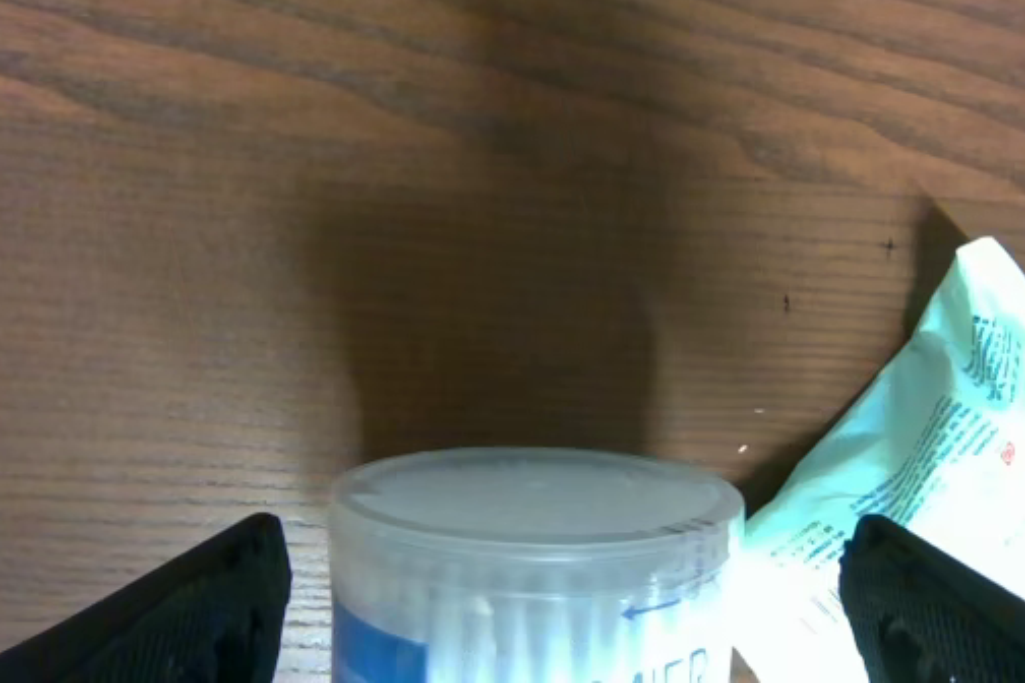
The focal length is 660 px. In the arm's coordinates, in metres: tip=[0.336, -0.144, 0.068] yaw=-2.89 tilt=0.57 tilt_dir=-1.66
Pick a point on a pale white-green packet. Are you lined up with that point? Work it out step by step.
Pale white-green packet: at (999, 436)
Where the gripper would land: (556, 548)
Error right in the picture ≈ 0.118 m
Error up in the picture ≈ 0.011 m
Picture right, in the arm's axes = (cos(yaw), sin(yaw)) = (cos(-2.89), sin(-2.89)) = (-0.969, -0.249)
Picture up, in the arm's axes = (-sin(yaw), cos(yaw)) = (0.249, -0.969)
Move = error right * picture right + error up * picture up = 0.118 * (-0.969, -0.249) + 0.011 * (0.249, -0.969) = (-0.112, -0.040) m
New position = tip + move = (0.336, -0.144) + (-0.112, -0.040) = (0.224, -0.184) m
Length of the move = sqrt((-0.112)^2 + (-0.040)^2) = 0.119 m
Lined up (within 0.02 m)? 0.119 >= 0.02, so no
